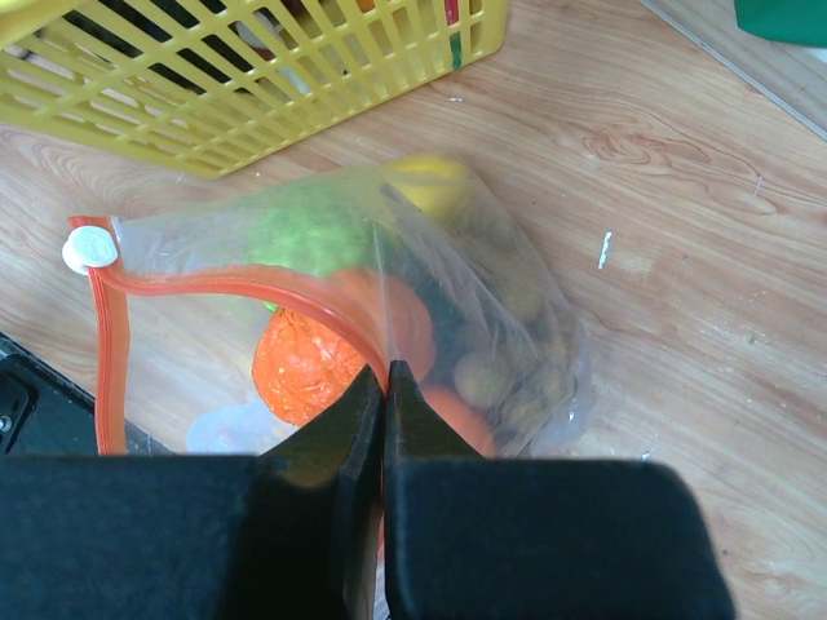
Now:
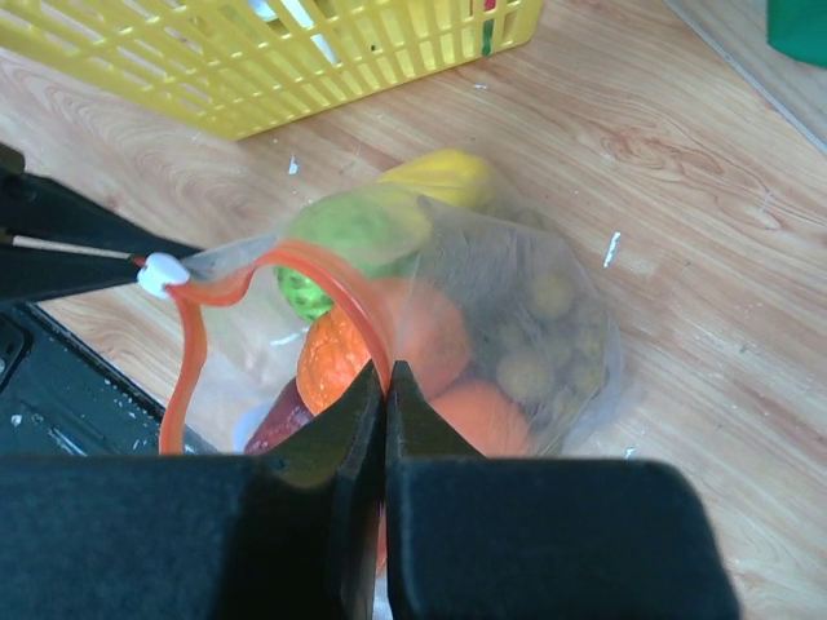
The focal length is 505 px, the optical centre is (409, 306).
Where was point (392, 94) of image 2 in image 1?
[368, 117]
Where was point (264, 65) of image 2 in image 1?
[233, 102]
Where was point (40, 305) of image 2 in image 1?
[42, 358]
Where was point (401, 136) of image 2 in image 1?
[381, 157]
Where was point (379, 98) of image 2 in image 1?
[355, 122]
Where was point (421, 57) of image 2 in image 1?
[392, 77]
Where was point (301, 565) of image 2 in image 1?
on the gripper
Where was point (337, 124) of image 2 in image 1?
[317, 151]
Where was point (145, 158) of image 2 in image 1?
[132, 204]
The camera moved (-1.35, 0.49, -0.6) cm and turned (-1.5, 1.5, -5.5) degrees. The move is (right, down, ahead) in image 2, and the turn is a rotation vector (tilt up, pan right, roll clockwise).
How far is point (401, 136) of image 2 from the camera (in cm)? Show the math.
Same point in image 1: (381, 157)
Lens distortion: small
With the camera's turn undone = (381, 157) rotated by (1.5, -1.5, 5.5) degrees = (383, 140)
Disparity in x = 383 - 401 = -18 px
Pixels from centre = 383 - 409 = -26 px
Depth = (focal length * move right - pixels from centre * move ahead) / disparity = (505 * (-1.35) - (-26) * (-0.6)) / (-18) = (-681.75 - 15.6) / (-18) = -697.35 / (-18) = 38.7 cm
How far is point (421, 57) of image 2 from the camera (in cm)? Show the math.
Same point in image 1: (392, 77)
Lens distortion: small
With the camera's turn undone = (392, 77) rotated by (1.5, -1.5, 5.5) degrees = (401, 60)
Disparity in x = 401 - 421 = -20 px
Pixels from centre = 401 - 409 = -8 px
Depth = (focal length * move right - pixels from centre * move ahead) / disparity = (505 * (-1.35) - (-8) * (-0.6)) / (-20) = (-681.75 - 4.8) / (-20) = -686.55 / (-20) = 34.3 cm
